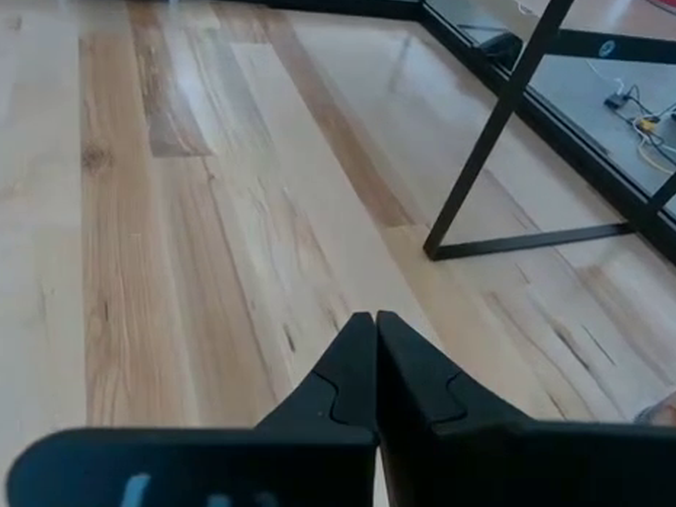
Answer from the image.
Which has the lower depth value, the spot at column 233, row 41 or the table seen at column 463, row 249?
the table seen at column 463, row 249
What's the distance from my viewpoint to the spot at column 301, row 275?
267 mm
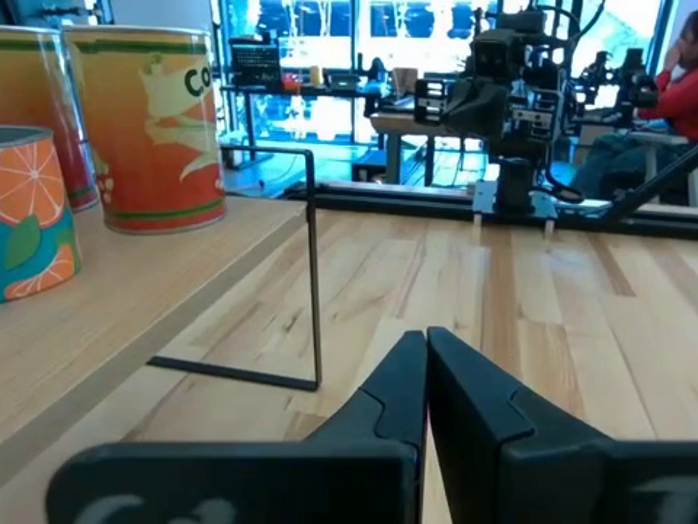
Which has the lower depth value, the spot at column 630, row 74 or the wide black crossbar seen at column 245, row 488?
the wide black crossbar seen at column 245, row 488
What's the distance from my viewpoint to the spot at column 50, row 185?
192 mm
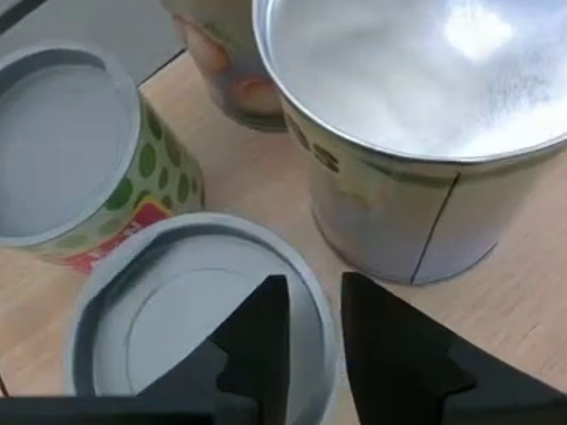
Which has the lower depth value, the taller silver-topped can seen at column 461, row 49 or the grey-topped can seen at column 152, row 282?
the taller silver-topped can
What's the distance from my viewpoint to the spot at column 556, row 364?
158 mm
